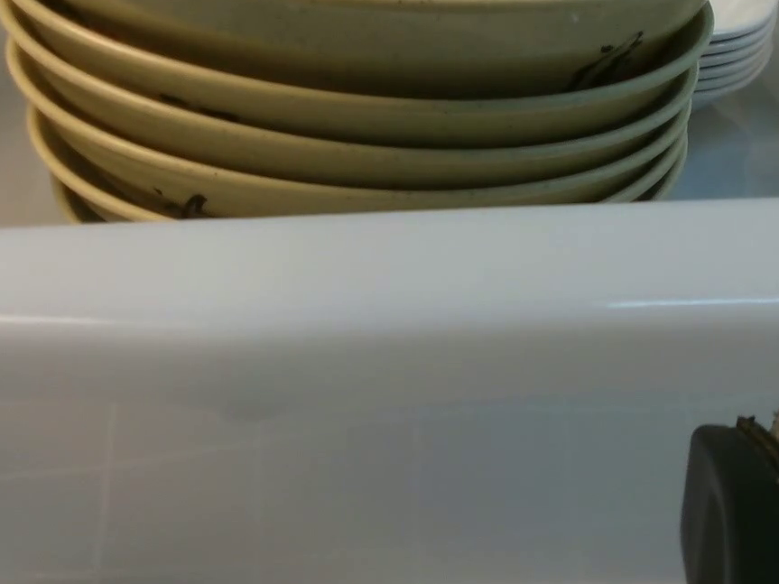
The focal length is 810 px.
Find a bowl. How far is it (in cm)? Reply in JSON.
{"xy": [377, 19], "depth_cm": 16.3}
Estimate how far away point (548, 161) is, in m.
0.194
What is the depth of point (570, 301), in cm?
11.1
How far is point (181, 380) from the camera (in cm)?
11.5
